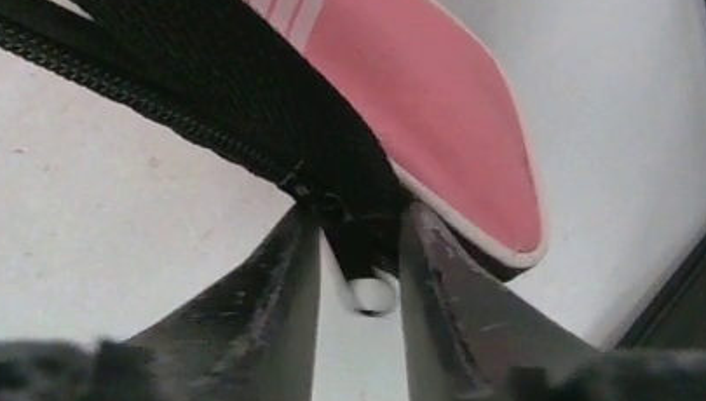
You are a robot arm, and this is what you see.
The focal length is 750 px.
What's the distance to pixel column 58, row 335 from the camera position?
Roughly 0.190 m from the viewpoint.
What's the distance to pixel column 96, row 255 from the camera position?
Roughly 0.194 m from the viewpoint.
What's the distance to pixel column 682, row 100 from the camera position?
Roughly 0.317 m from the viewpoint.
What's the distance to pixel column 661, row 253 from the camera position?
Roughly 0.308 m from the viewpoint.
